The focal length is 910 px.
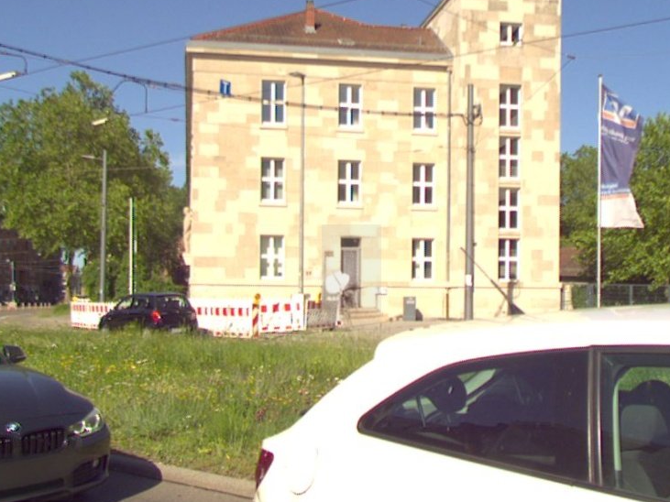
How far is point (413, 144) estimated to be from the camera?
4361 cm

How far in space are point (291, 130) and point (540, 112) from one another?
1168cm

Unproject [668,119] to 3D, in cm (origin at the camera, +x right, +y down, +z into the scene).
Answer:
(2519, -966, 6924)

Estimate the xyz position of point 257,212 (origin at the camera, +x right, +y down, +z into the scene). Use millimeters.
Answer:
(-3573, -1687, 42189)

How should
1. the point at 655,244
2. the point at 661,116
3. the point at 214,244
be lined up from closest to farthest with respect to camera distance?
the point at 214,244 < the point at 655,244 < the point at 661,116

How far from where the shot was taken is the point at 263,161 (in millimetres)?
42531

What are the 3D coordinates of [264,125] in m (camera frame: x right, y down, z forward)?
(-3.59, -6.22, 46.89)

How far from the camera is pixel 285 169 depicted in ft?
139

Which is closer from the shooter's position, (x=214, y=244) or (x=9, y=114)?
(x=214, y=244)

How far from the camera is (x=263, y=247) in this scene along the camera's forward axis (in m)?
42.8

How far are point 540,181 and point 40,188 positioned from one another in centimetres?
3692

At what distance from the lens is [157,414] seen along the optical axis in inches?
387

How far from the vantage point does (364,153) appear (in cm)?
4318

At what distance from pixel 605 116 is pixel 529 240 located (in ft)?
59.9

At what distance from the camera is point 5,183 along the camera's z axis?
6213 cm

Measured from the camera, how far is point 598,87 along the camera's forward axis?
2481 cm

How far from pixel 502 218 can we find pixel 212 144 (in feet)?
55.4

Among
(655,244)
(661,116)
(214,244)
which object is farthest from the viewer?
(661,116)

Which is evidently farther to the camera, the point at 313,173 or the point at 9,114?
the point at 9,114

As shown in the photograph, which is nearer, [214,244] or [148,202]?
[214,244]

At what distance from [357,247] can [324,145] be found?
4.92m

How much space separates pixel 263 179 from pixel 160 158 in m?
29.0

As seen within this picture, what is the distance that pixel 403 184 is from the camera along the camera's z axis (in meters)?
43.4
